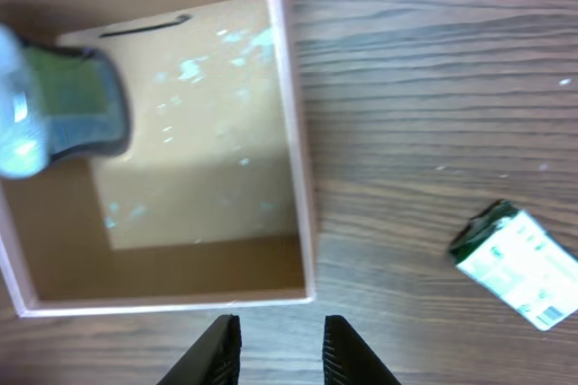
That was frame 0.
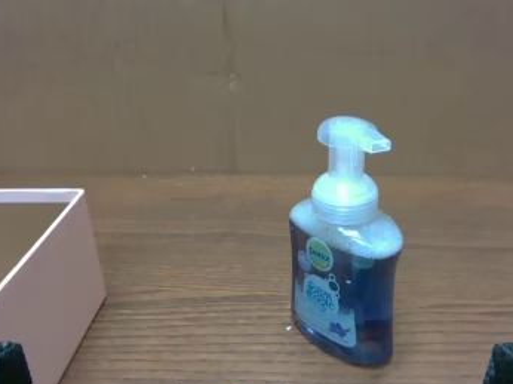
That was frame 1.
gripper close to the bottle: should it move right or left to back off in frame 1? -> left
